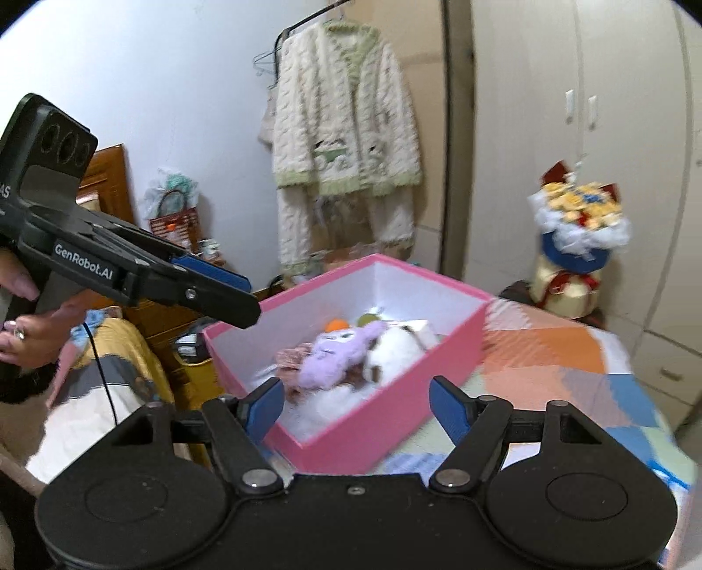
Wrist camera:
**Question:** Tell me whether the spot at (232, 459) is closer to the camera than the spot at (338, 121).
A: Yes B: No
**Answer:** A

**Question:** Tell me whether the spot at (330, 391) is closer to the camera than the spot at (360, 89).
A: No B: Yes
**Answer:** B

**Question:** Tell me whether the spot at (151, 556) is closer to the camera than the spot at (122, 83).
A: No B: Yes
**Answer:** B

